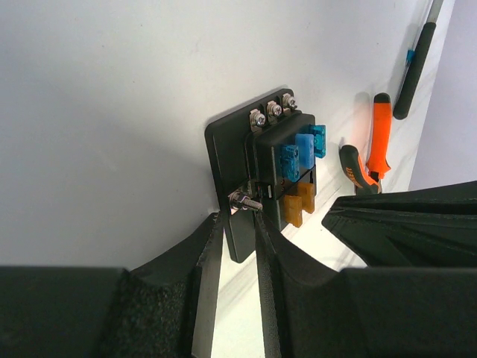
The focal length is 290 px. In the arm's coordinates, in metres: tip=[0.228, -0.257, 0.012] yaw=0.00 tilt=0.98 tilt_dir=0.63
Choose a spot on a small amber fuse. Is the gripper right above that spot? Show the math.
Small amber fuse: at (292, 203)
Going straight down, the gripper lands at: (226, 215)
Offset right in the picture ≈ 0.029 m
Offset up in the picture ≈ 0.003 m
Picture right, in the arm's axes = (cos(yaw), sin(yaw)) = (cos(0.00), sin(0.00)) = (1.000, 0.000)
Picture up, in the arm's axes = (-sin(yaw), cos(yaw)) = (0.000, 1.000)
Move = offset right × picture right + offset up × picture up = 0.029 × (1.000, 0.000) + 0.003 × (0.000, 1.000) = (0.029, 0.003) m
Goal = tip + move = (0.228, -0.257) + (0.029, 0.003) = (0.257, -0.254) m
Distance to move = √(0.029² + 0.003²) = 0.029 m
Lined up (within 0.02 m)? 0.029 ≥ 0.02, so no
